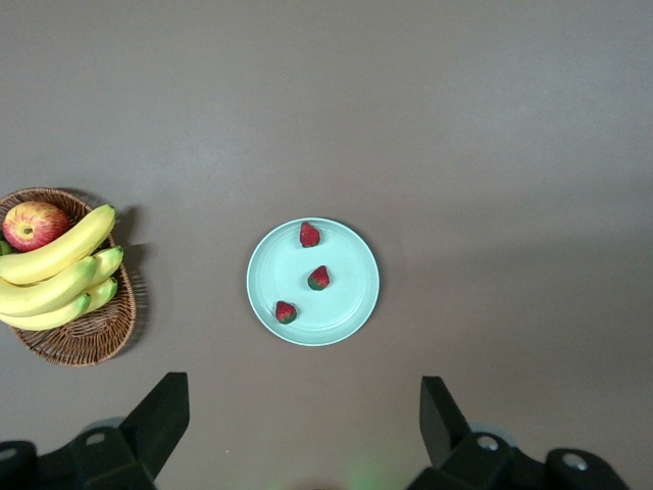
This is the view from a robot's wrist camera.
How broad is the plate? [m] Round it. 0.20
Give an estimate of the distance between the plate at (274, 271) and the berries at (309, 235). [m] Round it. 0.08
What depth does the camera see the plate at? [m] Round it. 0.61
